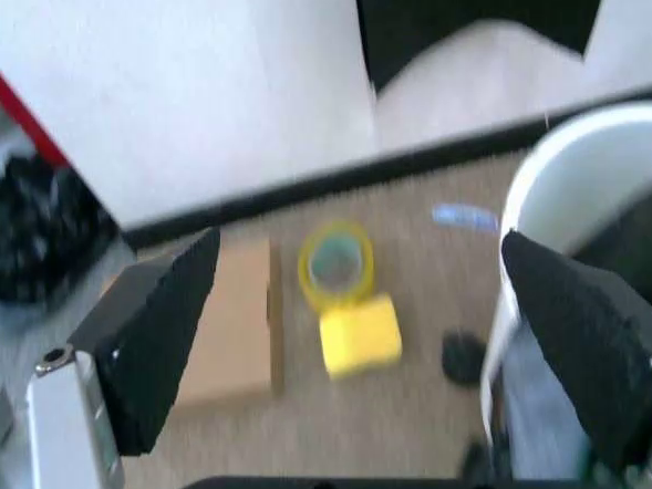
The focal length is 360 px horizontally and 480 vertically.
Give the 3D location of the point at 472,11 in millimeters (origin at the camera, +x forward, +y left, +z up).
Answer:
(446, -186, 221)

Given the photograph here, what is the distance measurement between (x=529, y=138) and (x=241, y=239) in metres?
0.532

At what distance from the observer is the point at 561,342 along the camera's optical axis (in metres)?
0.092

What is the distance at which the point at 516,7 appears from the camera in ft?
1.433

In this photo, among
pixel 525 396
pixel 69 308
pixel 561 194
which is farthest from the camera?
pixel 69 308

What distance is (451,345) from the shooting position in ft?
1.691

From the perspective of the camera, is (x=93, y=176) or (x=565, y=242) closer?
(x=565, y=242)

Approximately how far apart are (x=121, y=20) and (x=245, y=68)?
15.4cm

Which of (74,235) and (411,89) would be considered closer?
(411,89)

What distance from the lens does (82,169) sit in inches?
22.80

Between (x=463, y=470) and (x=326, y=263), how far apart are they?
295 millimetres

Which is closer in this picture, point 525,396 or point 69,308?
point 525,396

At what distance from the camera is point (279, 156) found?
60.6cm

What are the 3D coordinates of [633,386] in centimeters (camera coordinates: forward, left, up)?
(7.2, -6.3, -2.2)

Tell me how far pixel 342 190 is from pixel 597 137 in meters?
0.410

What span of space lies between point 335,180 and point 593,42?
425mm

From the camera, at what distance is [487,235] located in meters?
0.589

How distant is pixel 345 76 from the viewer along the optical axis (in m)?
0.523

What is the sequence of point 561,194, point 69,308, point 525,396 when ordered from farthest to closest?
point 69,308 > point 561,194 > point 525,396

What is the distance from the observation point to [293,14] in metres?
0.458

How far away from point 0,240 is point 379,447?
0.723 metres

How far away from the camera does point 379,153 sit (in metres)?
0.624

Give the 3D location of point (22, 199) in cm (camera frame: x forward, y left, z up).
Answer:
(70.5, 59.7, 6.6)
